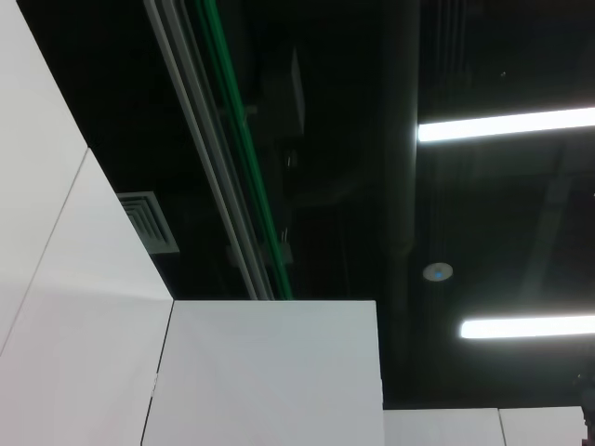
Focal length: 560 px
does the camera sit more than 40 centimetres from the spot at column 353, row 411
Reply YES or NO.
YES.
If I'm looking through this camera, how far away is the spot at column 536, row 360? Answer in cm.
Roughly 458.3 centimetres.
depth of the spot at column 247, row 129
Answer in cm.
Approximately 290.8 centimetres.
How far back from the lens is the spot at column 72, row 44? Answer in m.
The depth is 2.549 metres.
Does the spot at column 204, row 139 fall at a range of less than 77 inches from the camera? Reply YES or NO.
NO.
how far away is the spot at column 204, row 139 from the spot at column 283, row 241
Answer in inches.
Estimated: 41.5 inches.
